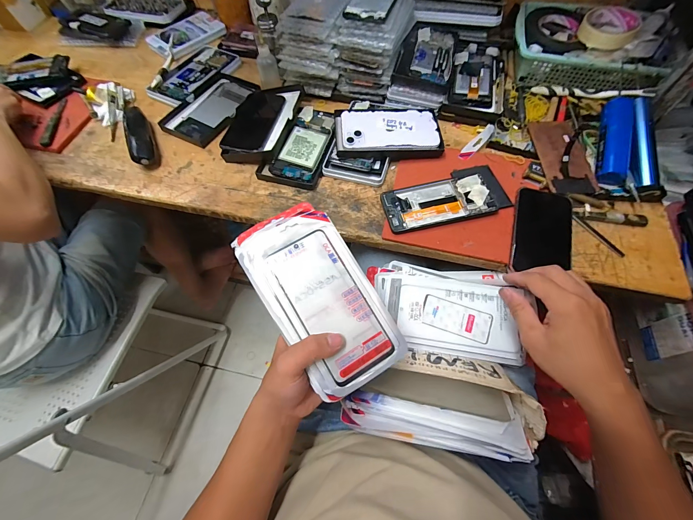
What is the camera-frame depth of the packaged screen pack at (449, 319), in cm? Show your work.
Edge pixels: (375, 276), (523, 363)
True span across the line of sight ~ 23.5 cm
Span in the image = sqrt((523 - 375)**2 + (363 - 276)**2) = 172 px
Focal length ~ 300 px
Depth = focal length * true span / span in the image = 300 * 23.5 / 172 = 41.0 cm
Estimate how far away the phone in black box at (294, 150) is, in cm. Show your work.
Edge pixels: (310, 106), (284, 185)
True span across the line of sight ~ 14.0 cm
Span in the image = sqrt((310 - 284)**2 + (185 - 106)**2) = 83 px
Depth = focal length * true span / span in the image = 300 * 14.0 / 83 = 50.6 cm
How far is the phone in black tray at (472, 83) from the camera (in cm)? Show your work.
Edge pixels: (475, 43), (475, 123)
True span across the line of sight ~ 15.0 cm
Span in the image = 123 - 43 = 80 px
Depth = focal length * true span / span in the image = 300 * 15.0 / 80 = 56.2 cm
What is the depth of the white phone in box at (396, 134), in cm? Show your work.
Edge pixels: (335, 134), (441, 134)
True span across the line of sight ~ 17.7 cm
Span in the image = 441 - 335 = 106 px
Depth = focal length * true span / span in the image = 300 * 17.7 / 106 = 50.1 cm
